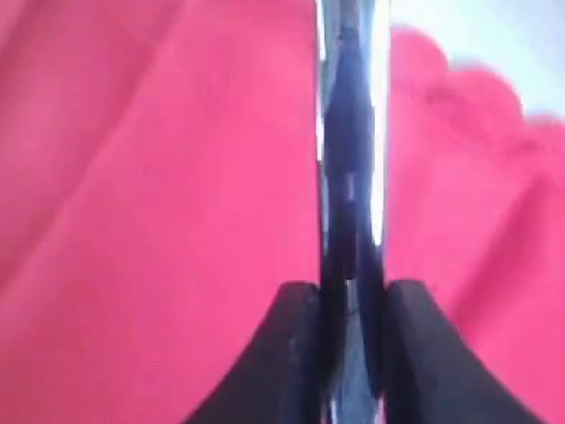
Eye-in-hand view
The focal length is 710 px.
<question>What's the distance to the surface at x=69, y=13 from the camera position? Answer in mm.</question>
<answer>298 millimeters</answer>
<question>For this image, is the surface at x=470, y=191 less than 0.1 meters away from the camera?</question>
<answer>no</answer>
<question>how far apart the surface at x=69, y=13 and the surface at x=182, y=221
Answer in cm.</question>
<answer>9.8 centimeters</answer>
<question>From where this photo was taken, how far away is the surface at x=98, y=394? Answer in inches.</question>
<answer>12.0 inches</answer>
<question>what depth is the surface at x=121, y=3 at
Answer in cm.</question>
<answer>29.6 centimeters</answer>
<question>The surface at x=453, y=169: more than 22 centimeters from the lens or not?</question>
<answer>yes</answer>
